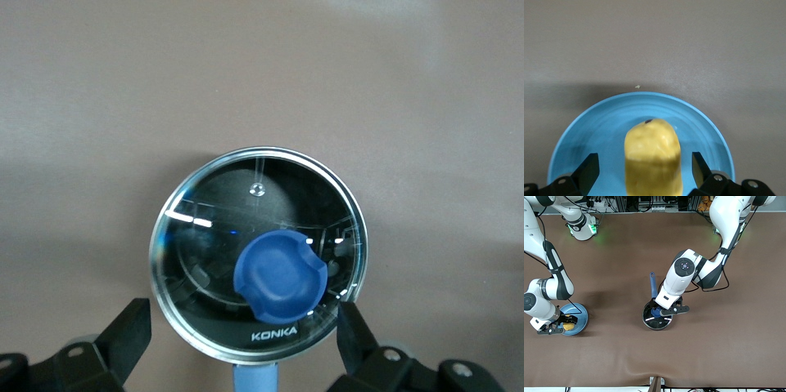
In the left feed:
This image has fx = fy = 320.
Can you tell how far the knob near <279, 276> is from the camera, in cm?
20.1
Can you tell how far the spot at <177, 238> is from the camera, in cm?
25.6
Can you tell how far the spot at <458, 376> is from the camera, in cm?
9.2
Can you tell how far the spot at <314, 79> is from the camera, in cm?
33.4
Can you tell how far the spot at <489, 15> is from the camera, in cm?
37.1
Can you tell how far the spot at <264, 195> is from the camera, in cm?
31.4
